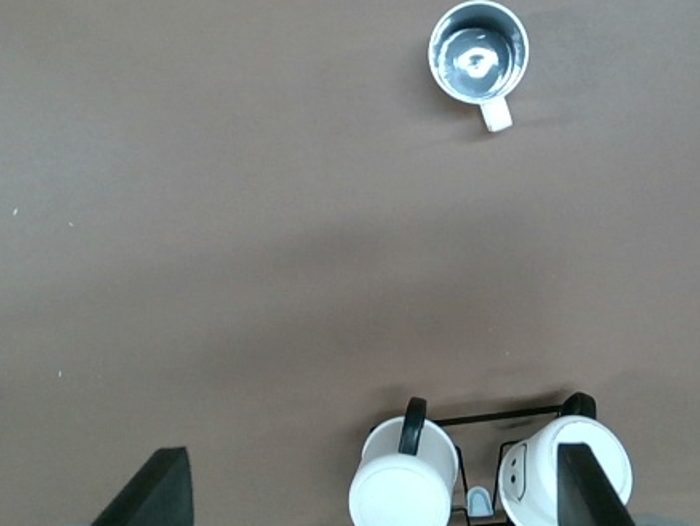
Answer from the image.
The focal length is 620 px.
camera-nearest of the spot at [551, 369] and the spot at [42, 384]: the spot at [551, 369]
sensor-to-spot at [354, 334] distance: 67 cm
camera-to-spot at [45, 294] distance: 72 cm
the spot at [20, 129] distance from viewpoint: 69 cm
depth at the spot at [48, 239]: 71 cm
the spot at [359, 276] range from camera: 65 cm
d(the spot at [42, 384], the spot at [354, 334]): 37 cm
the spot at [45, 294] distance from the spot at [20, 129]: 18 cm
